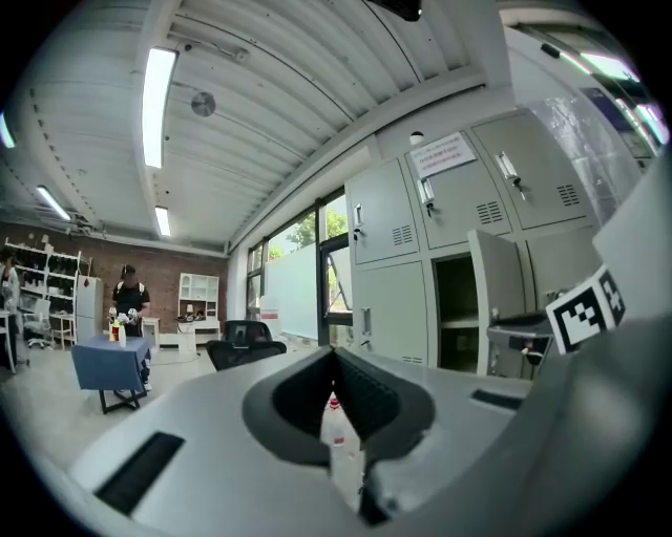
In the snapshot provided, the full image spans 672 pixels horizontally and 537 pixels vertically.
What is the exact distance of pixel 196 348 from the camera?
113.47 inches

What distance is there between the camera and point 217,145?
4.043 ft

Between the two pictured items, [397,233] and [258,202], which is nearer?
[397,233]

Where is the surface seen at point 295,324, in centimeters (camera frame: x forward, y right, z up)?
(218.7, -56.7, -82.1)

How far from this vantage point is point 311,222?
2.212 metres

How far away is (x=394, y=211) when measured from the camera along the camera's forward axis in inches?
21.93

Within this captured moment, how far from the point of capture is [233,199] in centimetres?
223.7

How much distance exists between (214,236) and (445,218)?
4.550 meters

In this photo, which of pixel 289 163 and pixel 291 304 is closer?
pixel 289 163

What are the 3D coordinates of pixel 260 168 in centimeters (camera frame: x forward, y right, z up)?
(171.7, -94.0, 127.7)

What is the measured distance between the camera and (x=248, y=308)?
3421 mm

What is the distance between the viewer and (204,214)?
2.440m

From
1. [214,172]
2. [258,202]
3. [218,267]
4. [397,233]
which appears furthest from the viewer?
[218,267]

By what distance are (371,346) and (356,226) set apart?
49.6cm

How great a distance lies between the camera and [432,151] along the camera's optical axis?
46.0 centimetres

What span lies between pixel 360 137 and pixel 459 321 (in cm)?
162.9

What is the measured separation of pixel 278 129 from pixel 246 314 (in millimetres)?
3632

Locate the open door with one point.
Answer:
(494, 282)
